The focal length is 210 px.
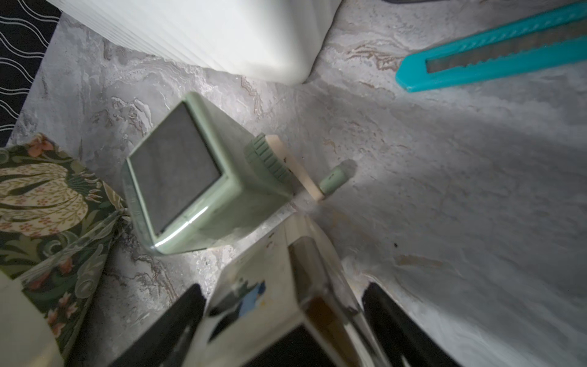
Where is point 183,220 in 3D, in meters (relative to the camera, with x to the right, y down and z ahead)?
(-0.040, 0.014, 0.079)

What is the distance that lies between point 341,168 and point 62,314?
0.869 feet

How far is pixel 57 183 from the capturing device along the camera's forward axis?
0.632 feet

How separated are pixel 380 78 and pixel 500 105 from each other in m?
0.070

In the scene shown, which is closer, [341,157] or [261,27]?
[261,27]

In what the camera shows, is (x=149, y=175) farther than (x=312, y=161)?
No

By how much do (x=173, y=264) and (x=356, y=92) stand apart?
206 millimetres

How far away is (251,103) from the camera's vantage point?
0.185 m

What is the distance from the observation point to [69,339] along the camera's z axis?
188mm

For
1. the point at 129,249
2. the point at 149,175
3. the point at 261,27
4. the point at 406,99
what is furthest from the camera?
the point at 129,249

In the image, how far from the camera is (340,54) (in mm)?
162

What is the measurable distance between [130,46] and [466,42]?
342mm

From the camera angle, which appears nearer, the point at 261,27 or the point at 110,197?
the point at 261,27

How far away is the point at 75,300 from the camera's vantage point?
0.627 ft

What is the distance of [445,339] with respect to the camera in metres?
0.110

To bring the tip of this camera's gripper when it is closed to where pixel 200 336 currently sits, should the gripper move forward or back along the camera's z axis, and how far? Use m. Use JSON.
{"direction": "back", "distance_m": 0.021}

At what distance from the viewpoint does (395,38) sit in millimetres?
149

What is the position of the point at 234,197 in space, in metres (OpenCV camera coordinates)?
(-0.020, 0.006, 0.080)

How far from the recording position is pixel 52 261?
0.547ft

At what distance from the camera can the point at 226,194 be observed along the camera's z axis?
0.254 ft

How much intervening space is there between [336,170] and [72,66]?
454mm

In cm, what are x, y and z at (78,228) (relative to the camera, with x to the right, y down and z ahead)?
(-18.7, 4.1, 18.5)

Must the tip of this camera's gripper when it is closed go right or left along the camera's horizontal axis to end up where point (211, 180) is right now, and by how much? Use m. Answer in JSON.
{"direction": "left", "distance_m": 0.029}

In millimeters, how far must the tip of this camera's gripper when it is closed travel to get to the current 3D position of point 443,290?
89

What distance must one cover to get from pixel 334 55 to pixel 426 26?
0.208 ft

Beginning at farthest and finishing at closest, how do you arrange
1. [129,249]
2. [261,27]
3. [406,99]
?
[129,249]
[406,99]
[261,27]

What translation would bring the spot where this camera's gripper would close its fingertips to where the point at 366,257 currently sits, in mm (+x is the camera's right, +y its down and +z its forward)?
(51, -5, 35)
